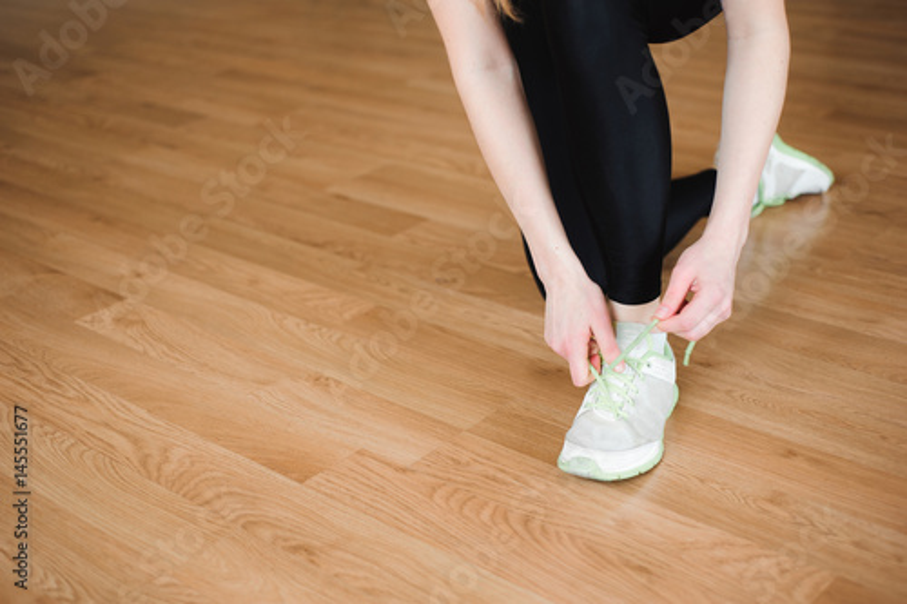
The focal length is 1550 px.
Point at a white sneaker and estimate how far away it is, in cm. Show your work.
Position in the image: (624, 410)
Edge pixels: (594, 477), (655, 321)
Size in the image = √((655 − 594)² + (477 − 321)²) = 168 px
Actual size ≈ 16.5 cm
Distance from the camera = focal length × actual size ÷ size in the image = 1550 × 16.5 ÷ 168 = 152.2 cm
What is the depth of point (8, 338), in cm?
180.7
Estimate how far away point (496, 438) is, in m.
1.580
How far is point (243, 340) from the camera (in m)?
1.787
